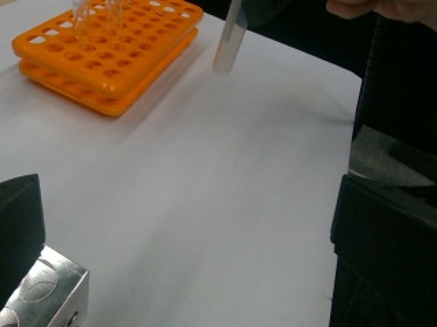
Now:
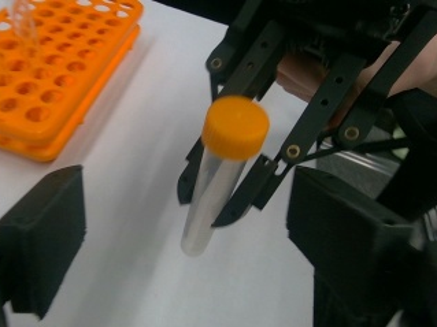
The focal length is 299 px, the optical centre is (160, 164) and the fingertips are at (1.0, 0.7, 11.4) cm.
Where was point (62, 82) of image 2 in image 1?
[133, 56]
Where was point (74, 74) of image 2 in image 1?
[144, 52]
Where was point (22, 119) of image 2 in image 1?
[101, 75]
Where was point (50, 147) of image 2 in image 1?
[118, 103]
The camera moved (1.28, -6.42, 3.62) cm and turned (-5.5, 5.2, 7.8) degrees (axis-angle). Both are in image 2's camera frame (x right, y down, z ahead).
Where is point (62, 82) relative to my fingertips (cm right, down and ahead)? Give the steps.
Match in image 1: (133, 56)
Lens distortion: small
Corrected for the turn = (133, 56) rotated by (5.5, -5.2, -7.8) degrees = (86, 27)
Parallax in y = 27 - 82 = -55 px
Pixels from centre = 27 - 164 = -137 px
Depth = (focal length * move down - pixels from centre * move ahead) / parallax = (299 * (-6.42) - (-137) * 3.62) / (-55) = (-1919.58 - (-495.94)) / (-55) = -1423.64 / (-55) = 25.9 cm
Right of the camera = (x - centre x) * depth / focal length = (62 - 160) * 25.9 / 299 = -8.5 cm
Down from the camera = (y - centre y) * depth / focal length = (82 - 164) * 25.9 / 299 = -7.1 cm
Offset = (right, down, depth) - fingertips = (-8.5, -7.1, 25.9) - (1.0, 0.7, 11.4) = (-9.5, -7.8, 14.5) cm
Would the fingertips close on that exact spot? no
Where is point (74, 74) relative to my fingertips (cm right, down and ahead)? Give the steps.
Match in image 1: (144, 52)
Lens distortion: small
Corrected for the turn = (144, 52) rotated by (5.5, -5.2, -7.8) degrees = (97, 22)
Parallax in y = 22 - 74 = -52 px
Pixels from centre = 22 - 164 = -142 px
Depth = (focal length * move down - pixels from centre * move ahead) / parallax = (299 * (-6.42) - (-142) * 3.62) / (-52) = (-1919.58 - (-514.04)) / (-52) = -1405.54 / (-52) = 27.0 cm
Right of the camera = (x - centre x) * depth / focal length = (74 - 160) * 27.0 / 299 = -7.8 cm
Down from the camera = (y - centre y) * depth / focal length = (74 - 164) * 27.0 / 299 = -8.1 cm
Offset = (right, down, depth) - fingertips = (-7.8, -8.1, 27.0) - (1.0, 0.7, 11.4) = (-8.8, -8.8, 15.6) cm
Would the fingertips close on that exact spot? no
